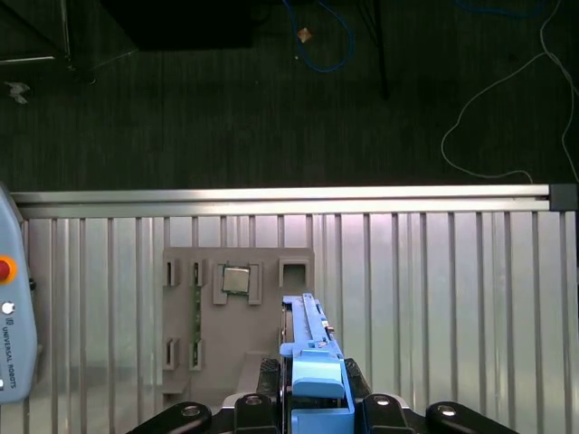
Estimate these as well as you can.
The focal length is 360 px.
[request] Distance from camera: which is greater, the point at (324, 363) or the point at (554, 398)? Answer in a sentence.
[reply] Comparing the point at (554, 398) and the point at (324, 363), the more distant object is the point at (554, 398).
[request] How far apart are the point at (474, 167) and the point at (340, 41) in real space, point to point (meters)? Answer in a sentence.
[reply] The straight-line distance between the point at (474, 167) and the point at (340, 41) is 0.70 m.
[request] How far is the point at (474, 167) from where the picture was taken (meters)? Answer in a sentence.
[reply] The depth of the point at (474, 167) is 1.34 m.
